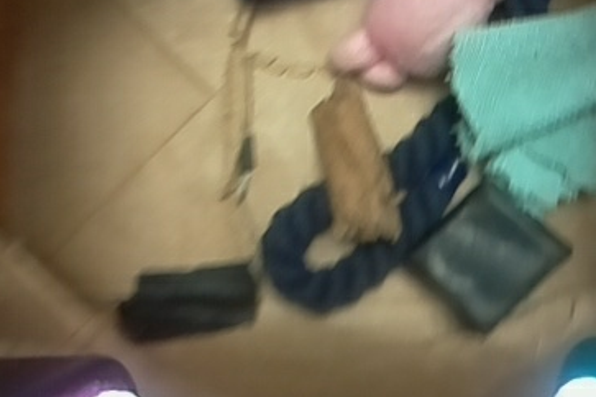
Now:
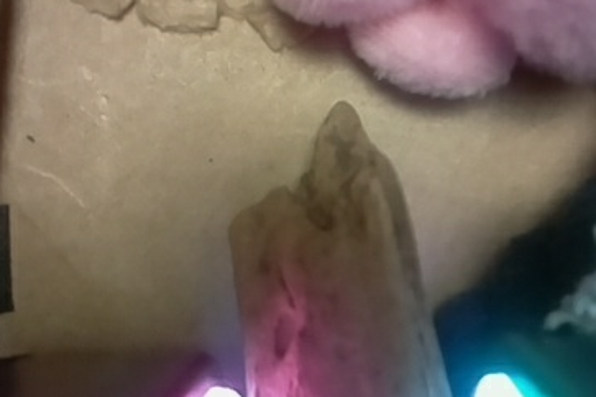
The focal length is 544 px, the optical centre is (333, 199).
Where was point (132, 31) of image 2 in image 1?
[285, 79]
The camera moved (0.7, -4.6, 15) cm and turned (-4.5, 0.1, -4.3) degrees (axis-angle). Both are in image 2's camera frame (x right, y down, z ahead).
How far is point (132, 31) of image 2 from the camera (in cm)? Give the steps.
Match in image 1: (285, 79)
Lens distortion: small
With the camera's turn undone = (285, 79) rotated by (4.5, -0.1, 4.3) degrees = (294, 30)
Shift in x = 294 - 132 = 162 px
Pixels from centre = 294 - 333 = -39 px
Depth = (focal length * move right - pixels from centre * move ahead) / shift = (544 * 0.7 - (-39) * 15) / 162 = (380.8 - (-585)) / 162 = 965.8 / 162 = 6.0 cm
